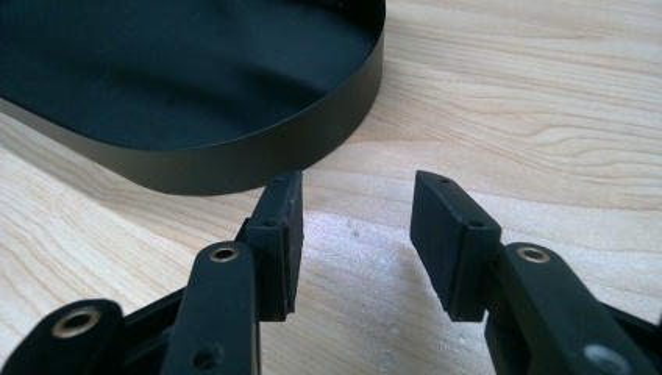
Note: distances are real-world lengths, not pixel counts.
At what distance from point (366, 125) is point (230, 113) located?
0.209ft

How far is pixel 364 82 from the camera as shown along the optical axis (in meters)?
0.134

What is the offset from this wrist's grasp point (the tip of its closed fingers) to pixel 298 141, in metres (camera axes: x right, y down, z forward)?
(-0.020, -0.023, 0.011)

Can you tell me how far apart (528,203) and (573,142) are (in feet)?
0.124

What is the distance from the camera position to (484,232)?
7.0cm

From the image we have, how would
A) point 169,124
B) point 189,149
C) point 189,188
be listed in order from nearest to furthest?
point 189,149 → point 189,188 → point 169,124

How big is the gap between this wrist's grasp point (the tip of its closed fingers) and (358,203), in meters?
0.017

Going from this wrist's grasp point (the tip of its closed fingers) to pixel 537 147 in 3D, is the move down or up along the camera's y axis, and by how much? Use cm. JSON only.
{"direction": "up", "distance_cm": 2.3}

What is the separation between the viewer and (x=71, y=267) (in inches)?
4.94

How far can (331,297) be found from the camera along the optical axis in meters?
0.111

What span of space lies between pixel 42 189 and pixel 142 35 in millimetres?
108

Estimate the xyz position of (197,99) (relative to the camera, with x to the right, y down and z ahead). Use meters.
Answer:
(-0.065, -0.043, 0.167)

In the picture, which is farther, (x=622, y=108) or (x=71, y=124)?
(x=71, y=124)

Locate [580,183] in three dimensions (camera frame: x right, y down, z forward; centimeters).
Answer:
(9.3, -0.1, 12.6)

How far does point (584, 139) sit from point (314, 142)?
0.110m

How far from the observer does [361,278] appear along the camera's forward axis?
11.4cm

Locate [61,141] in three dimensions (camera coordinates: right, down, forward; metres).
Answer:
(-0.122, -0.021, 0.152)

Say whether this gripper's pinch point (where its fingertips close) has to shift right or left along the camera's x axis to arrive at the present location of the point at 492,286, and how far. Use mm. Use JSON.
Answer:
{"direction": "right", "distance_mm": 25}

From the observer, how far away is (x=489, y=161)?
135 millimetres

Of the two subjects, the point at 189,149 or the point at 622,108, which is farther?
the point at 622,108

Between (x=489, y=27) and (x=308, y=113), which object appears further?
(x=489, y=27)

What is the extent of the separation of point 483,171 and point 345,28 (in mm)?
110

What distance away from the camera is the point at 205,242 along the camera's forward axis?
126mm

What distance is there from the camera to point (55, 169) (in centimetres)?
15.3

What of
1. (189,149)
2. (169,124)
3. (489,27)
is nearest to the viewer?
(189,149)

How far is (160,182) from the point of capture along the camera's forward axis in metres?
0.131

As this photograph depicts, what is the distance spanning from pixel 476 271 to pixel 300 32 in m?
0.162
